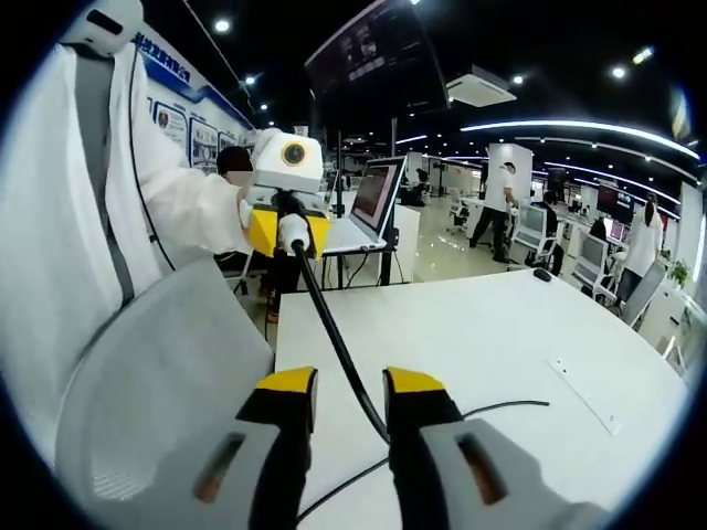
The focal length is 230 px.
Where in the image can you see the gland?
[291,232]

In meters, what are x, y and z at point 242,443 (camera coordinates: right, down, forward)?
(-0.034, 0.054, 0.049)

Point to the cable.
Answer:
[333, 331]

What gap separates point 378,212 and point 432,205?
17.065 ft

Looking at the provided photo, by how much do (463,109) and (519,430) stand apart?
522.2 centimetres

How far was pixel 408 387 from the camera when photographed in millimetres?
89

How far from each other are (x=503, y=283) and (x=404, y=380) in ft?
2.772

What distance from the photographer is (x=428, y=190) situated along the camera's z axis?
529.9cm

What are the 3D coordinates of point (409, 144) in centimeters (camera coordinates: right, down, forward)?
(142.1, -310.5, 522.9)

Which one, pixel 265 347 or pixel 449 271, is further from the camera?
pixel 449 271

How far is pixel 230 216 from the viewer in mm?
279

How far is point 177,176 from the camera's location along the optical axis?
0.861 feet

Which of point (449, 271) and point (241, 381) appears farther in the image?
point (449, 271)

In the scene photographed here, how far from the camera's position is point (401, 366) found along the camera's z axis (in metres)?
0.411

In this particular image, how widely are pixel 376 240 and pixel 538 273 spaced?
2.596 feet

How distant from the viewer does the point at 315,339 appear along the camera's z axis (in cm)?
48.0

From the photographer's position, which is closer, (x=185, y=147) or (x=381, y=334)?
(x=381, y=334)

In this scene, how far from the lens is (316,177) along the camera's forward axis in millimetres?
249

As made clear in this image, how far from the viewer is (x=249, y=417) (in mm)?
64
